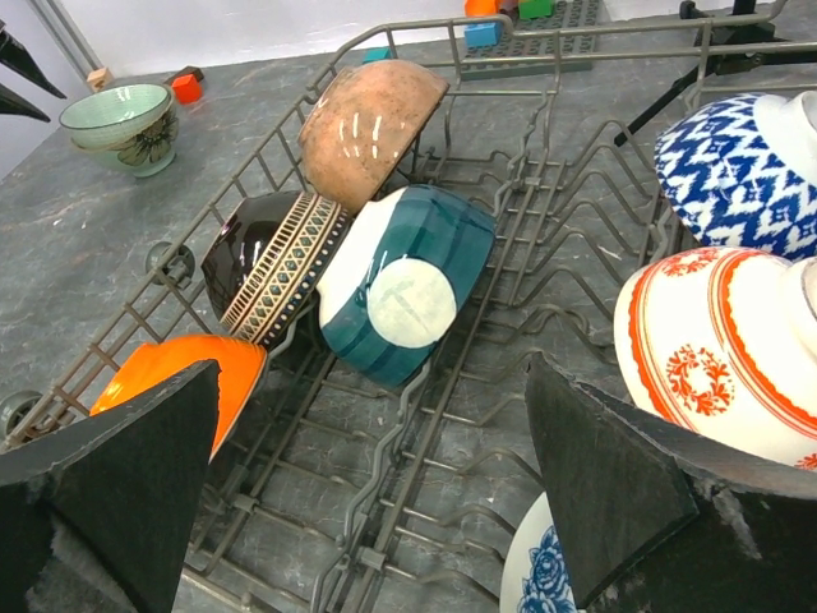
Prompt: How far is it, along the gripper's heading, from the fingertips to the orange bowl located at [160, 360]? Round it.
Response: 0.07 metres

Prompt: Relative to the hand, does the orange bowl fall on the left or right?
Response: Left

